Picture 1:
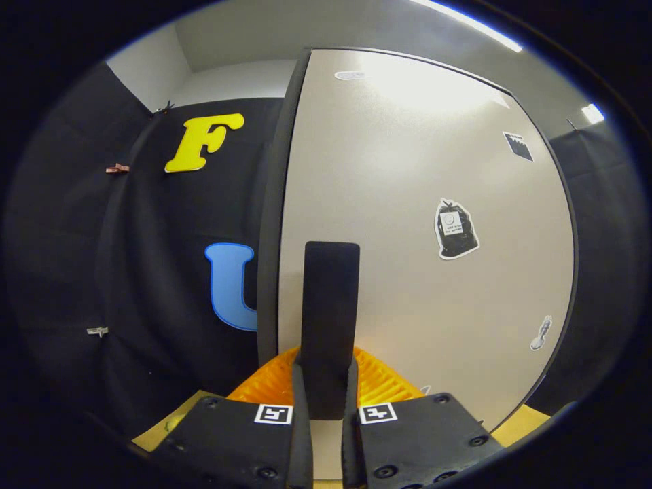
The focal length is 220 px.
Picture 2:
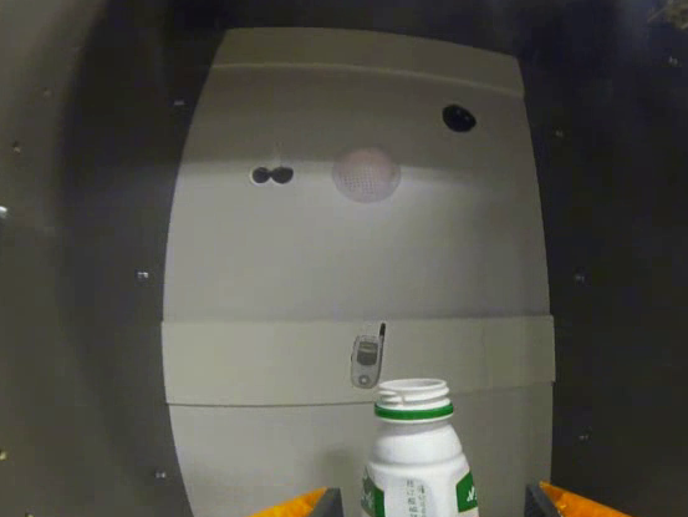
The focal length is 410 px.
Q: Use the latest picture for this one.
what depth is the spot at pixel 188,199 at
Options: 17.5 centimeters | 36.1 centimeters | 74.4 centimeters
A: 36.1 centimeters
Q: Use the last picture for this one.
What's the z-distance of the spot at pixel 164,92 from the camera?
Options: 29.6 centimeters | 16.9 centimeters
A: 29.6 centimeters
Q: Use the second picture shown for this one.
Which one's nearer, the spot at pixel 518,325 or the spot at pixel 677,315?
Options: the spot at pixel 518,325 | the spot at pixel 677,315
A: the spot at pixel 677,315
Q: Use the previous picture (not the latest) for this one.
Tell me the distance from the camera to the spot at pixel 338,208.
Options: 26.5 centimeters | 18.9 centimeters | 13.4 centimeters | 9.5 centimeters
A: 13.4 centimeters
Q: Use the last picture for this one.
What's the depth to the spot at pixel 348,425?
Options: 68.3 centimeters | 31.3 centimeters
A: 31.3 centimeters
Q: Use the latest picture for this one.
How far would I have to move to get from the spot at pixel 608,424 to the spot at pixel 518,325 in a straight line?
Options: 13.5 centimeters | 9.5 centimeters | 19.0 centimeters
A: 13.5 centimeters
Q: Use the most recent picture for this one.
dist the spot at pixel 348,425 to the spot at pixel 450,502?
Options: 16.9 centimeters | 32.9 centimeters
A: 16.9 centimeters
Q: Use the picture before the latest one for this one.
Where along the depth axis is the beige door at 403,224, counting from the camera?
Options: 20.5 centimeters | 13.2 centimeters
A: 13.2 centimeters
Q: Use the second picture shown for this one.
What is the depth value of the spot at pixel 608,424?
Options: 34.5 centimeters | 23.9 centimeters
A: 23.9 centimeters
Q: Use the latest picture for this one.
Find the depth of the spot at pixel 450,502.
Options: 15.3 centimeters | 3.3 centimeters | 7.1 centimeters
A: 15.3 centimeters
